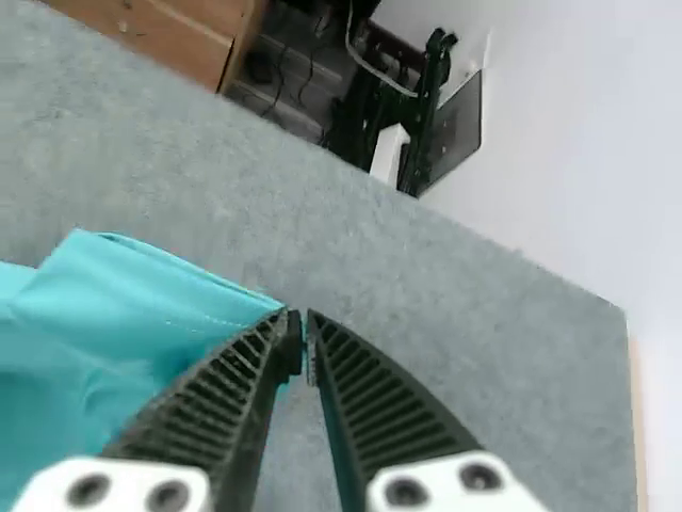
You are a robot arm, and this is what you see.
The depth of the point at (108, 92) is 0.39 metres.
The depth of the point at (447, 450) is 0.08 metres.
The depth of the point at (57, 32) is 0.40 metres.
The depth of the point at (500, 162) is 0.92 metres.
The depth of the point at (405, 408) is 0.09 metres.
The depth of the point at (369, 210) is 0.45 metres.
